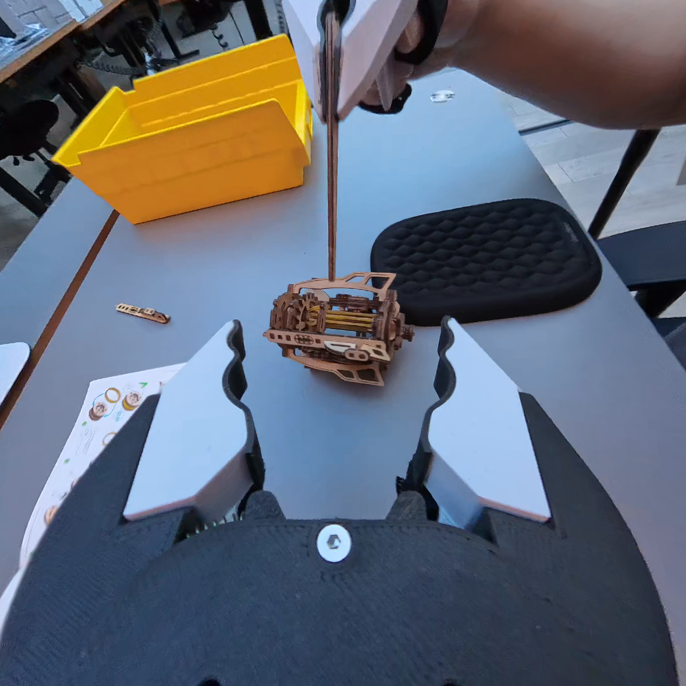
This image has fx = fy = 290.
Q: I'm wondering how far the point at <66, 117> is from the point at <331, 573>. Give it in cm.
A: Approx. 490.0 cm
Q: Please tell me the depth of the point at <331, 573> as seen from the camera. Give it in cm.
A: Approx. 4.7 cm
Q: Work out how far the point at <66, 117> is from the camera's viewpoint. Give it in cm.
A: Approx. 308.5 cm
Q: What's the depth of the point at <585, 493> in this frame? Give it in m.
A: Approx. 0.061 m
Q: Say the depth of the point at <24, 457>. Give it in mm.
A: Approx. 263 mm
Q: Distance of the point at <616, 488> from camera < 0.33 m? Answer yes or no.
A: Yes
